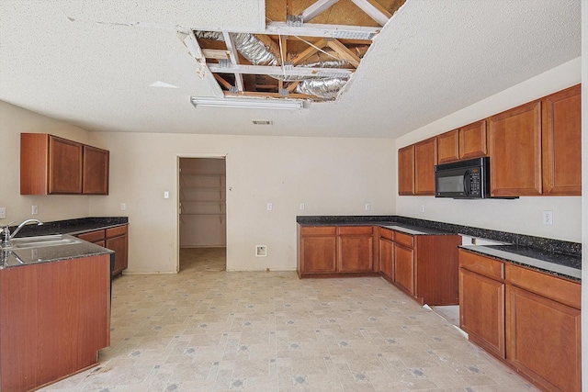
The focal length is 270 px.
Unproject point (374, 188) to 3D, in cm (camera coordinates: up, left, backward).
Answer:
(13, -141, -468)

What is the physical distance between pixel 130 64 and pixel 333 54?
155cm

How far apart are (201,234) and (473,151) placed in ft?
19.2

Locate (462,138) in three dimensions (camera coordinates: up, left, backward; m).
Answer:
(0.60, -1.74, -2.75)

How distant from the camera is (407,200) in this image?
14.3 feet

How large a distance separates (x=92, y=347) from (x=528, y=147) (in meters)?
3.63

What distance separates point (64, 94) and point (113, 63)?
42.6 inches

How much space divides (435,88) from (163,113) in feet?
9.98

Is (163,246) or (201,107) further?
(163,246)

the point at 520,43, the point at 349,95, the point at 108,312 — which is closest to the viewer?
the point at 520,43

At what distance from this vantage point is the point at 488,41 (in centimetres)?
173

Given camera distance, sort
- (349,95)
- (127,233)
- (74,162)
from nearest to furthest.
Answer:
1. (349,95)
2. (74,162)
3. (127,233)

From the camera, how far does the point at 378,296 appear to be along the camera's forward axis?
11.1 ft

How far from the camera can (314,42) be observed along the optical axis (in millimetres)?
1937

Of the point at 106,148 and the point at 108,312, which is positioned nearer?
the point at 108,312

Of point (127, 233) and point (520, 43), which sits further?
point (127, 233)

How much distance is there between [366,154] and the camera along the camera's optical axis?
15.3ft

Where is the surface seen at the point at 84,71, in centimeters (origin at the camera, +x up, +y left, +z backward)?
(100, 167, -213)

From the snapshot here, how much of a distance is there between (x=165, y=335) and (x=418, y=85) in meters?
3.23

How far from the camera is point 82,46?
1.78 meters

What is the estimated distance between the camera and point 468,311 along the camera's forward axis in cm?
230

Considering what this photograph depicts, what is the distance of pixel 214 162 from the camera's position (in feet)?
21.7

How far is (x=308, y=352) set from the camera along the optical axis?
7.09 ft
